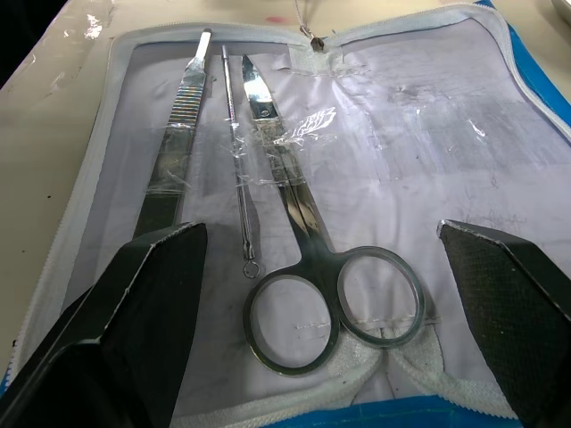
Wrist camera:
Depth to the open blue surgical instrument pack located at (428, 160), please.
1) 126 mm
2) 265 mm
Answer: 1)
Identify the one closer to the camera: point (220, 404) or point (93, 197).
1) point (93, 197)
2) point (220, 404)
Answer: 2)
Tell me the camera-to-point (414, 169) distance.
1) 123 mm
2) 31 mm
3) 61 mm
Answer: 1)
